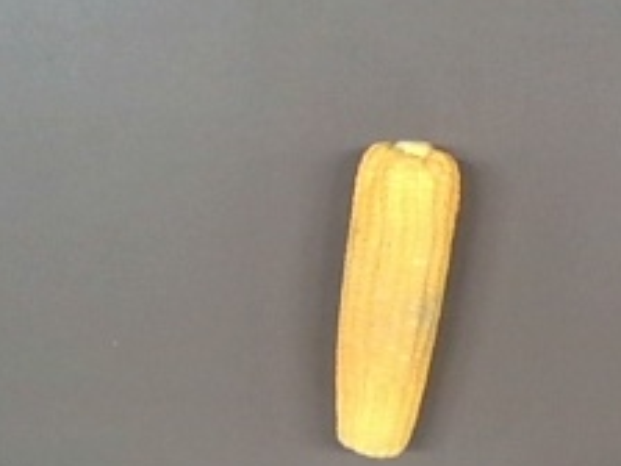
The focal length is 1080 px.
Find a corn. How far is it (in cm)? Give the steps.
Location: (406, 190)
Endpoints: (367, 453), (414, 143)
Apparent span = √((414 − 367)² + (453 − 143)²) = 314 px
True span ≈ 15.5 cm
Depth = focal length × true span ÷ apparent span = 1080 × 15.5 ÷ 314 = 53.3 cm
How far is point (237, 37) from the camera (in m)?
0.524
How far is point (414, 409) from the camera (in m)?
0.537
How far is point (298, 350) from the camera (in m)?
0.558
